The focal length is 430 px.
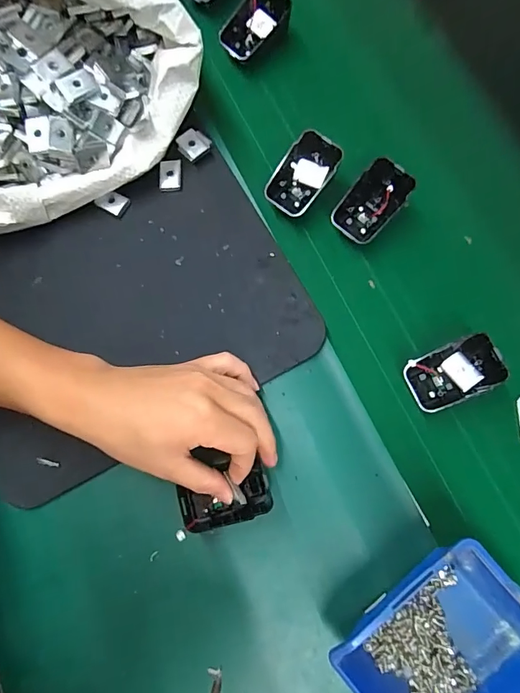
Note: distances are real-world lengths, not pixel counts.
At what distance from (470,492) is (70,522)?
1.060ft

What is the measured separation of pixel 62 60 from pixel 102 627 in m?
0.456

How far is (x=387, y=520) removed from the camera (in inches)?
13.00

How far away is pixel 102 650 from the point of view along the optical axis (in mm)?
315

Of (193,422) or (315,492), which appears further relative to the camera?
(315,492)

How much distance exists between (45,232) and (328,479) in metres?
0.334

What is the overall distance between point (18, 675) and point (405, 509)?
31.9 centimetres

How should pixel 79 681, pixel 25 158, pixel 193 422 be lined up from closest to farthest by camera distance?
pixel 193 422
pixel 79 681
pixel 25 158

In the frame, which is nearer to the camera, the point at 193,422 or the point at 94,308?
the point at 193,422

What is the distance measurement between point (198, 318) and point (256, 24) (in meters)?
0.312

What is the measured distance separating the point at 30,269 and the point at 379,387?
33.1 cm

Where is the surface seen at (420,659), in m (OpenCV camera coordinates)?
(0.114, 0.224, 0.295)

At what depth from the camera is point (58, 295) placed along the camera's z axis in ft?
1.284

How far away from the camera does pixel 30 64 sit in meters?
0.370

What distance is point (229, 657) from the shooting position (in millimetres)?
315

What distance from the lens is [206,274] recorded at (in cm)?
39.0

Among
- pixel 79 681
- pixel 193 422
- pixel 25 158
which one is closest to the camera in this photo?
pixel 193 422

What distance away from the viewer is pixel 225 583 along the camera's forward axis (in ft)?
1.085

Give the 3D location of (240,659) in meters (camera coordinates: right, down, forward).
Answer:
(-0.015, 0.239, 0.314)

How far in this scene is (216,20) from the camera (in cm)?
46.2

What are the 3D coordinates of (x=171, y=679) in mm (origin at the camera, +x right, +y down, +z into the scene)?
(-67, 252, 310)

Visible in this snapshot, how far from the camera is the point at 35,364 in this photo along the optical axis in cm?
28.9
